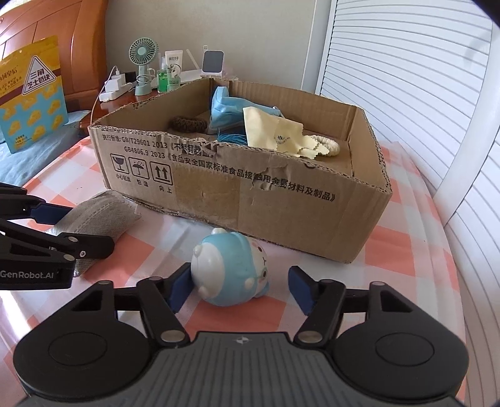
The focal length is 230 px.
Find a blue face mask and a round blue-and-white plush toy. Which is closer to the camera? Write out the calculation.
Blue face mask: at (225, 109), depth ≈ 26.6 cm
Round blue-and-white plush toy: at (228, 270), depth ≈ 11.6 cm
Comparison: 11.6 < 26.6
Closer: round blue-and-white plush toy
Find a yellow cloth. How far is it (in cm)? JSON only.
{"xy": [271, 132], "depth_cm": 25.7}
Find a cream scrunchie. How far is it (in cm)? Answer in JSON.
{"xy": [328, 145], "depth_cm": 27.2}
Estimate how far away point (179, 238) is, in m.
0.188
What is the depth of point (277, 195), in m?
0.152
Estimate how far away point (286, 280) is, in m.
0.166
